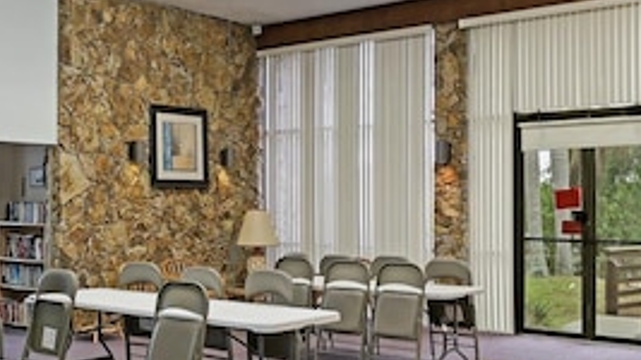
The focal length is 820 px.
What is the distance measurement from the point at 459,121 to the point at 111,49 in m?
4.09

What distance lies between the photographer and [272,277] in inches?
267

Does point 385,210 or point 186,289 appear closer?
point 186,289

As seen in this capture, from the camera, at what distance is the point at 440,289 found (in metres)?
7.19

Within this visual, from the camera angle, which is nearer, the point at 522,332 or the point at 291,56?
the point at 522,332

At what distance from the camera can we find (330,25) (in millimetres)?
10715

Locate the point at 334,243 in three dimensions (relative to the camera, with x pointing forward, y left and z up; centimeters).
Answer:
(1049, -16, -82)

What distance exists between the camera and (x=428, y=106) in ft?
32.5

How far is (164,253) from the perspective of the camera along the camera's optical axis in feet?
32.2

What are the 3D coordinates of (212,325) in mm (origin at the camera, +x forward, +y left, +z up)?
(5269, 708, -946)

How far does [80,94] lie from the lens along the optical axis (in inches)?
350

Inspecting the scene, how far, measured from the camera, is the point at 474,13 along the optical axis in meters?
9.61

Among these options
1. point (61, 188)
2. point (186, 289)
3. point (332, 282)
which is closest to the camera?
point (186, 289)

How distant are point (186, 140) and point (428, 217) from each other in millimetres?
3112

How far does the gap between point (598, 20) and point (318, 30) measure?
11.5ft

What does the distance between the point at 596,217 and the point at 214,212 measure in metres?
4.59

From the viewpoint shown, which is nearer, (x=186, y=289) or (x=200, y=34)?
(x=186, y=289)

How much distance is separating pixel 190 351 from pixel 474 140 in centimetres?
546

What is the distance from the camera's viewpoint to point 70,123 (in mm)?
8788

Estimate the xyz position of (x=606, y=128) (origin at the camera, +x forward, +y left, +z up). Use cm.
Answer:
(892, -295, 53)

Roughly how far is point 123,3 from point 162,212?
8.18 ft

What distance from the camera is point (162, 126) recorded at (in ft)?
32.4

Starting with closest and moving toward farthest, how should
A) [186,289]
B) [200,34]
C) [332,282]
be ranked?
[186,289] → [332,282] → [200,34]
